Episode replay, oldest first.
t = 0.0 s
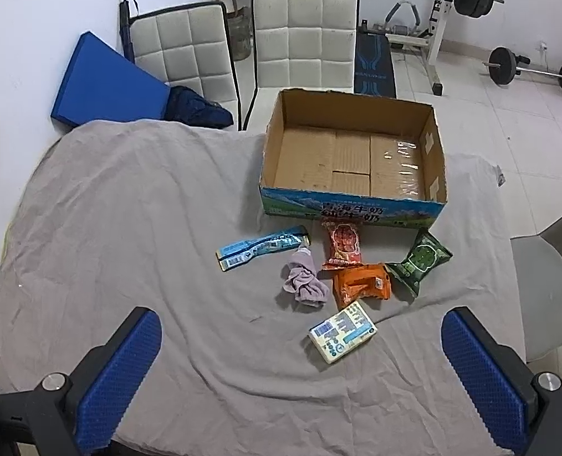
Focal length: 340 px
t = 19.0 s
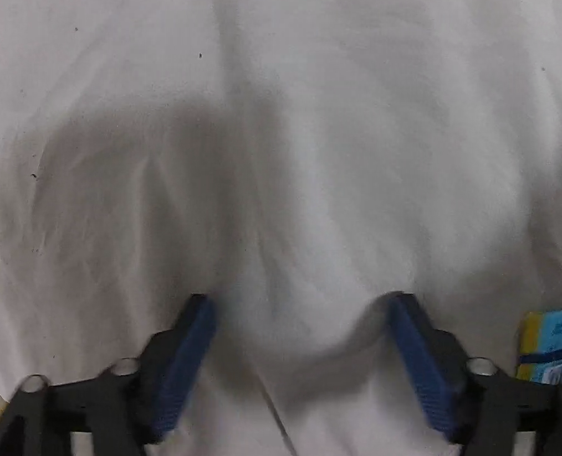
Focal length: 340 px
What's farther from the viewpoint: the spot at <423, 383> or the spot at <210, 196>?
The spot at <210, 196>

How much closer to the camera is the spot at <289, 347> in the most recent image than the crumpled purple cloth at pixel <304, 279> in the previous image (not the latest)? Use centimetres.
48.5 centimeters

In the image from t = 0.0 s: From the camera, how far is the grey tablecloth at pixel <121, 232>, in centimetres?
67.5 centimeters

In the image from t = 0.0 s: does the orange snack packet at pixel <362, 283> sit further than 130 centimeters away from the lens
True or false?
False

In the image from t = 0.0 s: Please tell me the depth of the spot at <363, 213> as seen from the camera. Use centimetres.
62.5 centimeters

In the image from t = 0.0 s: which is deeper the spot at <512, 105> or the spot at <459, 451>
The spot at <512, 105>

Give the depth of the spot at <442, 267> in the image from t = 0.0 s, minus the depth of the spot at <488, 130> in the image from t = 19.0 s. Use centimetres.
51.5 centimeters

